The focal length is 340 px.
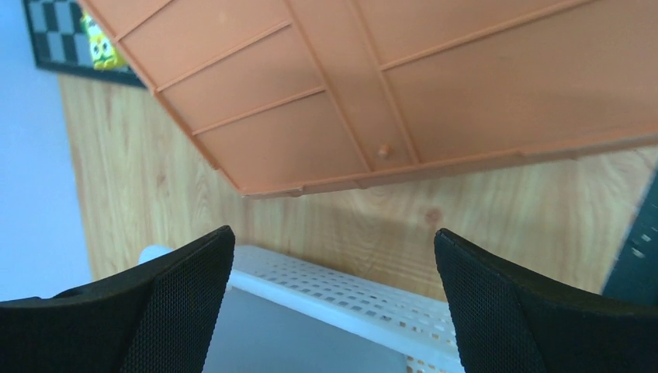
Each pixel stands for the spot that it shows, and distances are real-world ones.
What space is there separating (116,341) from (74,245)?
66.7 cm

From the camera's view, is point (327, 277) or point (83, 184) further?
point (83, 184)

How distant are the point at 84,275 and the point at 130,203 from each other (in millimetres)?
248

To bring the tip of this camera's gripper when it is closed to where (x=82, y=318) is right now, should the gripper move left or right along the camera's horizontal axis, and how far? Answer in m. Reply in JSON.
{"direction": "left", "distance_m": 0.045}

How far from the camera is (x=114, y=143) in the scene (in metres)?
0.469

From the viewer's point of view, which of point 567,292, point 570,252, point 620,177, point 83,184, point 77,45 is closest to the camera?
point 567,292

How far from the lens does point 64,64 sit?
444 mm

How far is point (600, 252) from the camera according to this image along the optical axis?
0.211 meters

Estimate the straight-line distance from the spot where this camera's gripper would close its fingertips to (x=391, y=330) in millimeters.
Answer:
74

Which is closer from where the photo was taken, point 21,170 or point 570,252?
point 570,252

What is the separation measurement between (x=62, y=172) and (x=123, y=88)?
0.236 meters

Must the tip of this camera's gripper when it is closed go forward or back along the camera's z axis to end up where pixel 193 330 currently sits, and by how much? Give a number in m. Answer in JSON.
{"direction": "back", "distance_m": 0.043}

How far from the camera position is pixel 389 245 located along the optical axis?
0.287 meters

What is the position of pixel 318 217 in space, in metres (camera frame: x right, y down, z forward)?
(-0.015, 0.026, 0.318)

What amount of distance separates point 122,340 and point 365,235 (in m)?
0.237

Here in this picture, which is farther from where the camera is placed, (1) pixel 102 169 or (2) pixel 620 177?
(1) pixel 102 169

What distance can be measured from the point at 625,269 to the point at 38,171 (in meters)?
0.724

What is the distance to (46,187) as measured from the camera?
530 mm

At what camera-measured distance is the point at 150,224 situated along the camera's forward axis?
475 millimetres

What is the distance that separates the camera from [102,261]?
58.5cm

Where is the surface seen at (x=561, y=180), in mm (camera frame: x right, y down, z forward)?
(144, -6, 212)

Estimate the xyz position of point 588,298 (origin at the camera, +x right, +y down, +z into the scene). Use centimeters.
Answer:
(5.6, 2.4, 7.3)

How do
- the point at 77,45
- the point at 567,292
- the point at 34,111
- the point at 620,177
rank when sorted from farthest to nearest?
1. the point at 34,111
2. the point at 77,45
3. the point at 620,177
4. the point at 567,292

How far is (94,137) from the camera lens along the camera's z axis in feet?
1.614

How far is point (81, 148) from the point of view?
518 millimetres

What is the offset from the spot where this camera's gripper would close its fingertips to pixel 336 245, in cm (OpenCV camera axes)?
(0.2, 3.4, 16.7)

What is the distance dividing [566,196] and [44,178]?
26.94 inches
